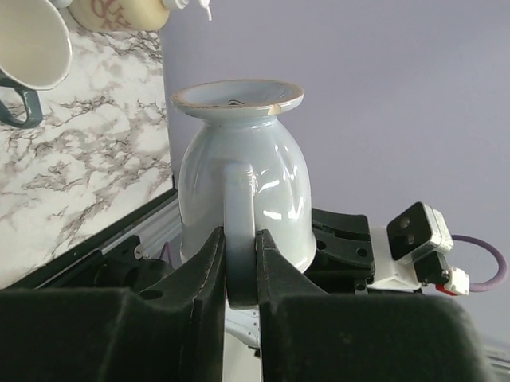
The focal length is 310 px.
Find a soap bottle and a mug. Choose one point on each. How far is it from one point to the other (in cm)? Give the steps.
Soap bottle: pixel (96, 15), depth ≈ 40.8 cm
Mug: pixel (36, 52), depth ≈ 28.9 cm
Gap in the image plane ≈ 10.3 cm
Depth gap = 40.8 − 28.9 = 11.9 cm
Total distance = √(gap in the image plane² + depth gap²) = √(10.3² + 11.9²) = 15.7 cm
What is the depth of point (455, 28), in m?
0.514
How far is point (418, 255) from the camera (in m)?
0.238
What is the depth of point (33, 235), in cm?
40.9
